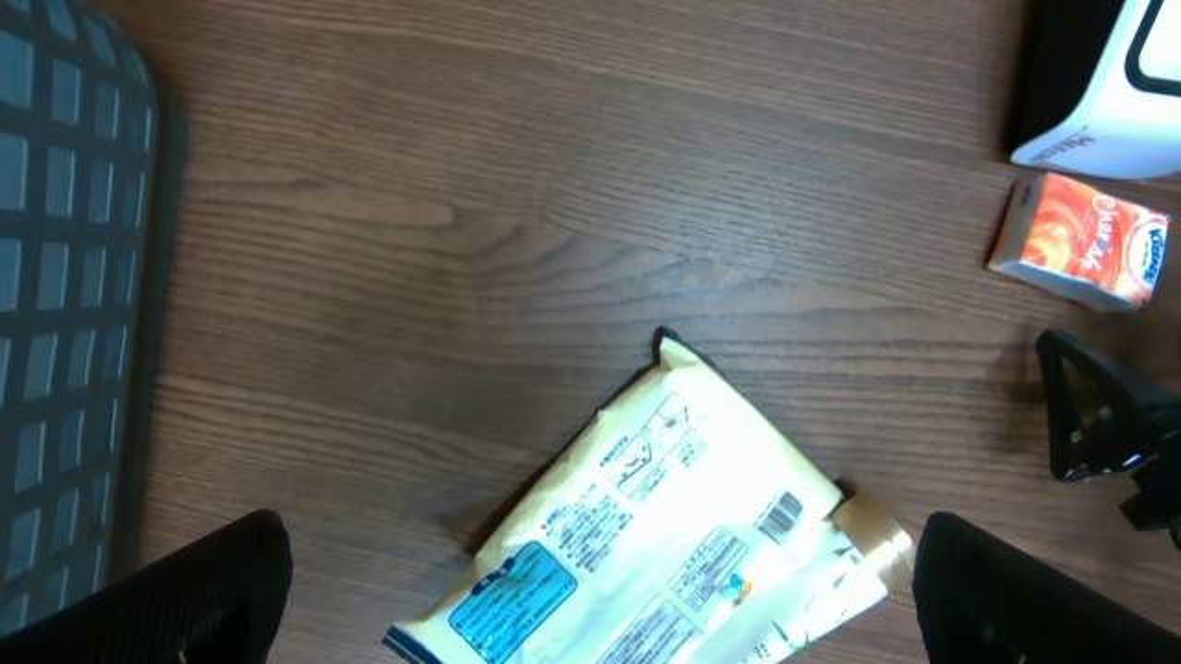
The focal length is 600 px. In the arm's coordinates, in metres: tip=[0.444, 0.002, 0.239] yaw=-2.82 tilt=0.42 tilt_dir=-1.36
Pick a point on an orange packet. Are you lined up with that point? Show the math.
Orange packet: pixel (1080, 246)
Where the gripper would land: (570, 375)
Offset right in the image: about 0.269 m
Offset up in the image: about 0.073 m
Image right, in the arm's axes = (cos(yaw), sin(yaw)) = (cos(-2.82), sin(-2.82)) = (-0.949, -0.316)
Image up, in the arm's axes = (-sin(yaw), cos(yaw)) = (0.316, -0.949)
Move = offset right * image right + offset up * image up = 0.269 * (-0.949, -0.316) + 0.073 * (0.316, -0.949) = (-0.232, -0.154) m
Goal = tip + move = (0.444, 0.002) + (-0.232, -0.154) = (0.212, -0.152) m
Length of the move = sqrt((-0.232)^2 + (-0.154)^2) = 0.278 m
Lined up (within 0.02 m)? 0.278 >= 0.02, so no
